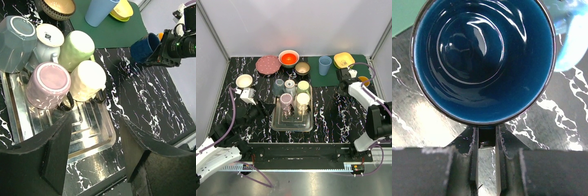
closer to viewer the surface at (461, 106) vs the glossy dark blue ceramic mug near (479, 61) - The surface at (461, 106)
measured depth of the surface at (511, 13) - 0.128 metres
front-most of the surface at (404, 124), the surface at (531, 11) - The surface at (531, 11)
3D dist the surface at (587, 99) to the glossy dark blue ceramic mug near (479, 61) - 0.184 metres
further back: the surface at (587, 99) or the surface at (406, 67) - The surface at (587, 99)
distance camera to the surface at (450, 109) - 0.110 metres
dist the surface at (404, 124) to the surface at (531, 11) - 0.214 metres
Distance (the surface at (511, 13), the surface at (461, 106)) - 0.084 metres
